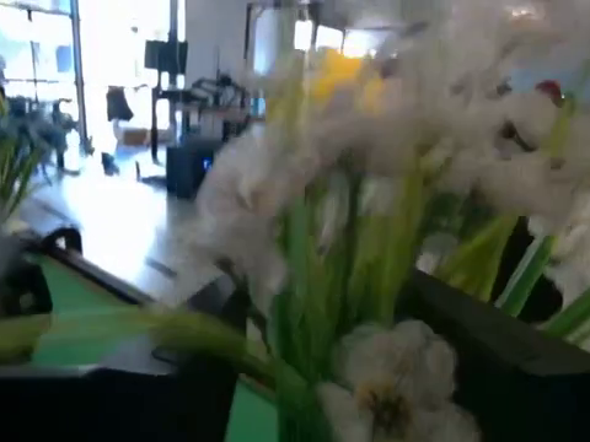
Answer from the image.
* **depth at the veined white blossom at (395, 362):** 8cm.
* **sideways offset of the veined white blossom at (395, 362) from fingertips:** Right: 1cm.
